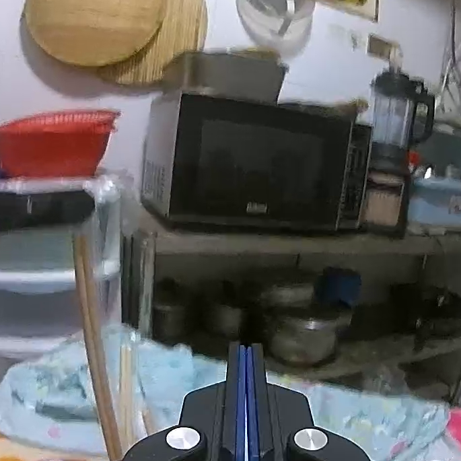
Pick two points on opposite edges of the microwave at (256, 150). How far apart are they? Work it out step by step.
Real size ~ 26.2 cm
Edge pixels: (246, 228), (263, 103)
Size in the image = sqrt((263 - 246)**2 + (228 - 103)**2) = 126 px
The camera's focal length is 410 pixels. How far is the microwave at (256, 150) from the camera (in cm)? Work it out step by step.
Depth = focal length * real size / size in the image = 410 * 26.2 / 126 = 85.3 cm
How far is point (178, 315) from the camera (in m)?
1.10
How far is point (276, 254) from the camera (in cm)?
133.3
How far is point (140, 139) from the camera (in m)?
1.09
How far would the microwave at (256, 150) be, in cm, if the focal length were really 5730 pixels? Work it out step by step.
Depth = focal length * real size / size in the image = 5730 * 26.2 / 126 = 1191.5 cm
